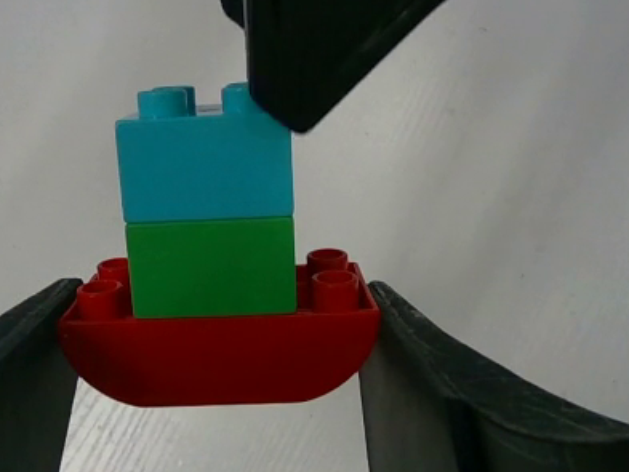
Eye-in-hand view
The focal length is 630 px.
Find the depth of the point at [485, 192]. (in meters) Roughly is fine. 0.34
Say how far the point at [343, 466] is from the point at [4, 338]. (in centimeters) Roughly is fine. 24
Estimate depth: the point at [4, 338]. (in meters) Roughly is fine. 0.10
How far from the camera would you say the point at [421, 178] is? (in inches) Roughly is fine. 13
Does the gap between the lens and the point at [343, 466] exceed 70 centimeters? No.
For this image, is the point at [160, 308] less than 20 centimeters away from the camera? Yes.
